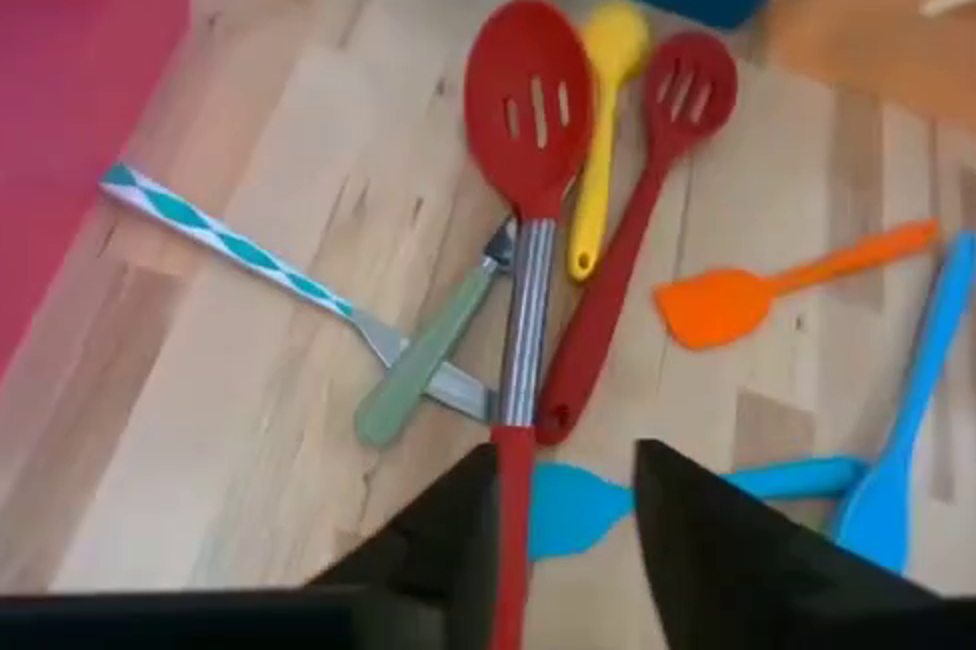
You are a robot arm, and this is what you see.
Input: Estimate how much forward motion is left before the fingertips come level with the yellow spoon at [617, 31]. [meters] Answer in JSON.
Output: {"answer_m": 0.331}
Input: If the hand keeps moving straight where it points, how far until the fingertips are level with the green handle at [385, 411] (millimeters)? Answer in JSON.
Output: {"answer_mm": 152}
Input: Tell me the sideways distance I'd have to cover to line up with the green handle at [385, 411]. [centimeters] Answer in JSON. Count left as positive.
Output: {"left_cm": 6.6}
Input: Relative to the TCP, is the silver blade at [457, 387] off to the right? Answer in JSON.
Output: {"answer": false}
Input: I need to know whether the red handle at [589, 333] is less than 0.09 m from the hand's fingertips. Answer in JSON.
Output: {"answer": false}
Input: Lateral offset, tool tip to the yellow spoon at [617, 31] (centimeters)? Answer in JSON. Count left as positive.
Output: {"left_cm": -4.9}
